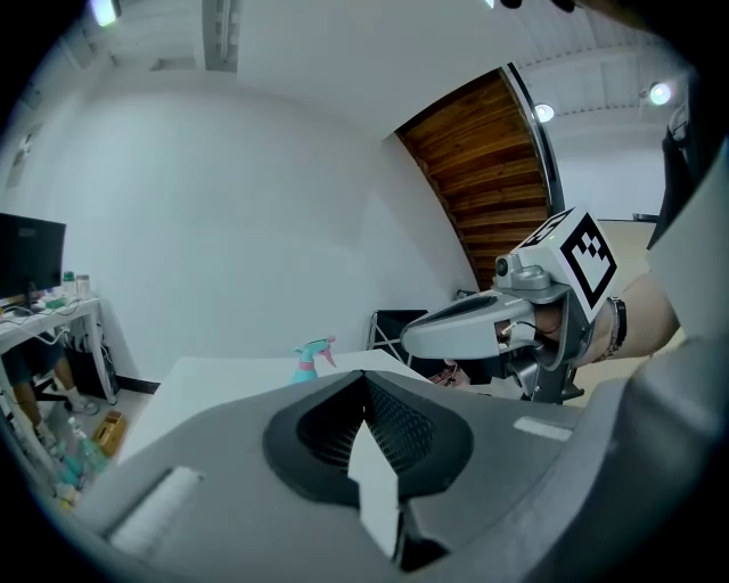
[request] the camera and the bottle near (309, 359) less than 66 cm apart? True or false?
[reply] True
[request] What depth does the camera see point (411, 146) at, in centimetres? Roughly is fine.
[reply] It's roughly 156 cm from the lens.
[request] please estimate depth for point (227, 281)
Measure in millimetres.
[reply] Its depth is about 944 mm.
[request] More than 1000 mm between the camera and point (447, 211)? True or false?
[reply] True
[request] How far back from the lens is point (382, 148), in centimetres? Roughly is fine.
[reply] That's 142 cm.
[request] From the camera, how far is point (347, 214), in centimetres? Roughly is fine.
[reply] Close to 133 cm.
